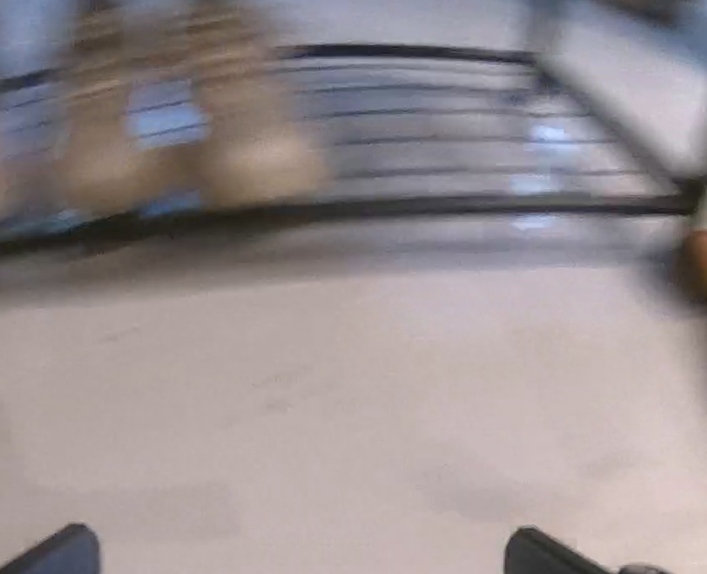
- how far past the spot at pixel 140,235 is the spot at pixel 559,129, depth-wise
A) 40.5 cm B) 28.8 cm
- B
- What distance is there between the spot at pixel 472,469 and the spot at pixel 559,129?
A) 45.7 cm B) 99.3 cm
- A
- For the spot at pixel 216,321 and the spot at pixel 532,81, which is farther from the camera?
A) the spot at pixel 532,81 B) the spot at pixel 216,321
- A
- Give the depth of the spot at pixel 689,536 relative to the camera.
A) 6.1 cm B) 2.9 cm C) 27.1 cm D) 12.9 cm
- C
